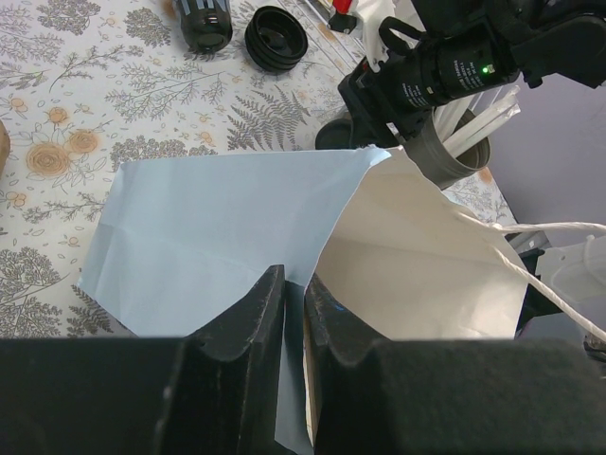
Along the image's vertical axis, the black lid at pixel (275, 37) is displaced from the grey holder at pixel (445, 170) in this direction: up.
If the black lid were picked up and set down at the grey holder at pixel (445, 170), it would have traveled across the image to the right.
